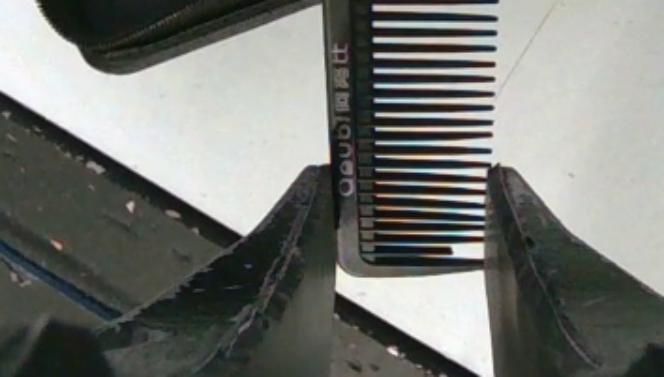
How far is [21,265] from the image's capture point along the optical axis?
35.7 centimetres

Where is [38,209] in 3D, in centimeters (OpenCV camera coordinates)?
(-11.8, 0.7, 34.5)

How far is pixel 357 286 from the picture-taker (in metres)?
0.305

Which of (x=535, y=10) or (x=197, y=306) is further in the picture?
(x=535, y=10)

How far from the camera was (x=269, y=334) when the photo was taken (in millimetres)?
77

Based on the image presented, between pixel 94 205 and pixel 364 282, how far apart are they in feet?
0.374

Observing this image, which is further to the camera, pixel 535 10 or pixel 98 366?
pixel 535 10

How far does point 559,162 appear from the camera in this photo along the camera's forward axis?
258 millimetres

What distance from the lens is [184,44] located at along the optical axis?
10.03 inches

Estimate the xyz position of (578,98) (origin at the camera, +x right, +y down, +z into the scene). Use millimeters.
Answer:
(78, -28, 247)

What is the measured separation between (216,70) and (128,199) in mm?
69

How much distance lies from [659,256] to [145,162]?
7.51 inches

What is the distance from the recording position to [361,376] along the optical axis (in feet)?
1.043

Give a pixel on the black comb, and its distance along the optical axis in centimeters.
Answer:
[411,12], 12.9 centimeters

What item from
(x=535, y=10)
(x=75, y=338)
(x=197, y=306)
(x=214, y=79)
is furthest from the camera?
(x=214, y=79)

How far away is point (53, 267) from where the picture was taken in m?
0.354

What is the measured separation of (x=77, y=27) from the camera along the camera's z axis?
0.262 metres
